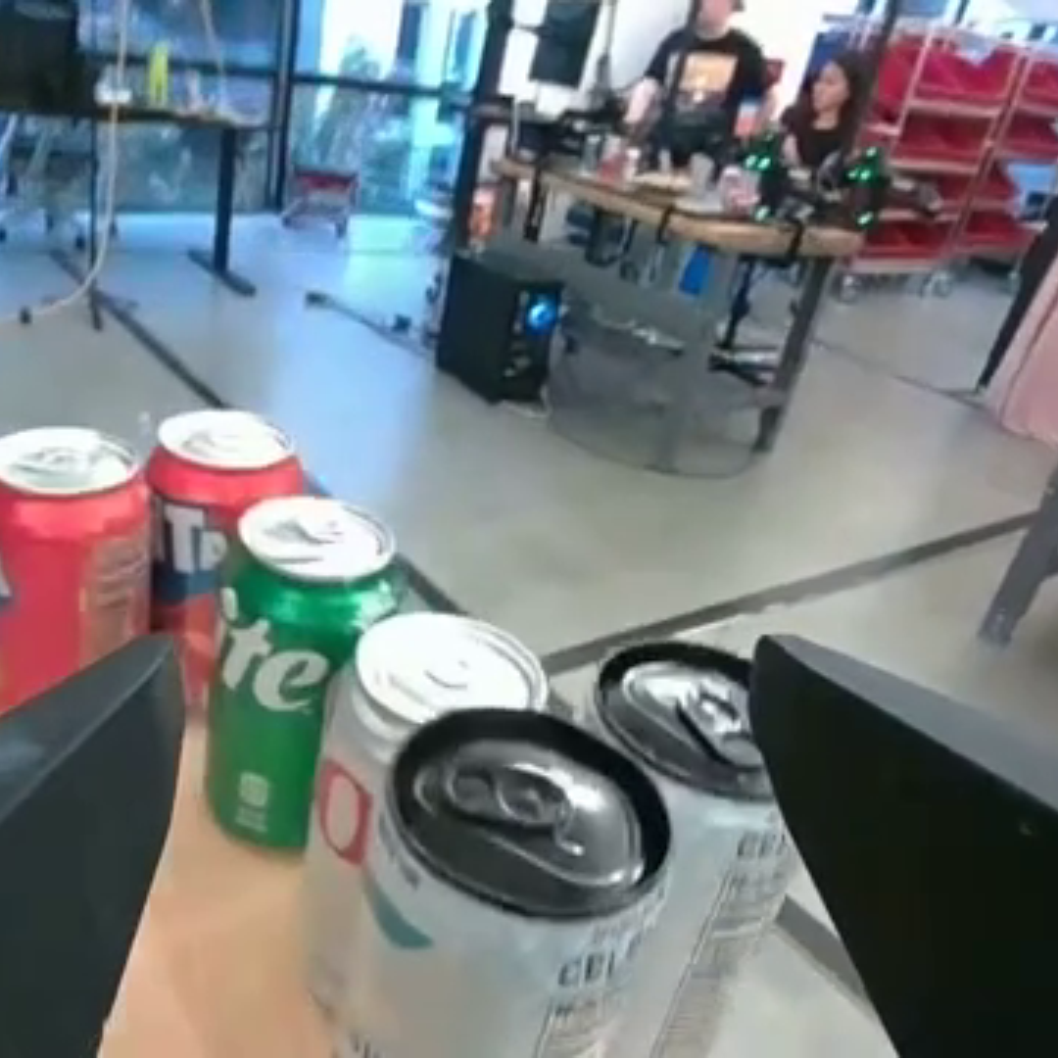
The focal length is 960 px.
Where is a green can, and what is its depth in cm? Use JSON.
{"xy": [307, 592], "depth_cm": 30.4}
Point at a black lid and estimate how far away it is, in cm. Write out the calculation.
Pixel: (530, 812)
Edges: (401, 750), (656, 877)
Size in pixels = sqrt((656 - 401)^2 + (877 - 750)^2) = 285 px
True size ≈ 5.1 cm
Distance = focal length * true size / size in pixels = 960 * 5.1 / 285 = 17.2 cm
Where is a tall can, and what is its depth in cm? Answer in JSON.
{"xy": [60, 495], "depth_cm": 32.6}
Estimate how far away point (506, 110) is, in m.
4.103
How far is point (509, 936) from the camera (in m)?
0.156
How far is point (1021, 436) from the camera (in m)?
4.251
